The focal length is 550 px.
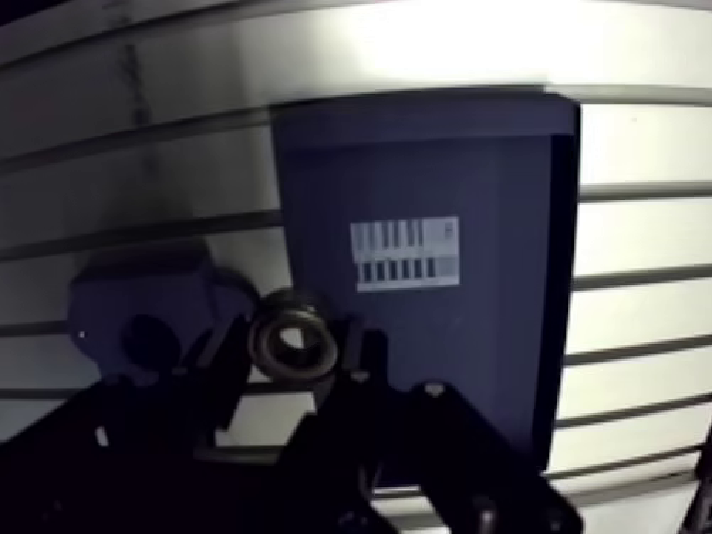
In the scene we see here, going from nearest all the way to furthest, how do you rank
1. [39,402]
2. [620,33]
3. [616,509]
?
[620,33] < [39,402] < [616,509]

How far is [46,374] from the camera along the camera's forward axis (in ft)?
1.000

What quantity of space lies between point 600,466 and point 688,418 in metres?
0.071

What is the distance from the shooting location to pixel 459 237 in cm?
25.4

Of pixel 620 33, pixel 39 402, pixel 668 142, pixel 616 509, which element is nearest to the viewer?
pixel 620 33

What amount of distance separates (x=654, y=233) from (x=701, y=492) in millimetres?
238

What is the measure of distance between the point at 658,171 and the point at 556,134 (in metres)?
0.078

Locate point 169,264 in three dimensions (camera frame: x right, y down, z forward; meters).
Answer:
(-0.091, -0.001, 0.254)

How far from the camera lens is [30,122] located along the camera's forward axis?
0.778 feet

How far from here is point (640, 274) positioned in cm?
27.0

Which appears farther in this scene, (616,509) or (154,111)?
(616,509)

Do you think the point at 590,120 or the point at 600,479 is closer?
the point at 590,120

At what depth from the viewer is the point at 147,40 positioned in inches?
8.71

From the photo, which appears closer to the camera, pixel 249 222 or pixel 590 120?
pixel 590 120

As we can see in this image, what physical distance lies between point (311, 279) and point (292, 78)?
0.314 ft

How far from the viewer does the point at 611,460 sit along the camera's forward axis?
1.076 feet

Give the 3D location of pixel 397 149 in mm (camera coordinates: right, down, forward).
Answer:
(18, -52, 237)

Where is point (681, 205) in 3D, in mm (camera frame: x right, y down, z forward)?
(170, -34, 249)

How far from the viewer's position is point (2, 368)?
30.5cm

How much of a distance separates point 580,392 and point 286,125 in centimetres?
22.8

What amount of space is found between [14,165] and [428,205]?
223mm

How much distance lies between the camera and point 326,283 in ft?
0.871

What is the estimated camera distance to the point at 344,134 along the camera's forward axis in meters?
0.210
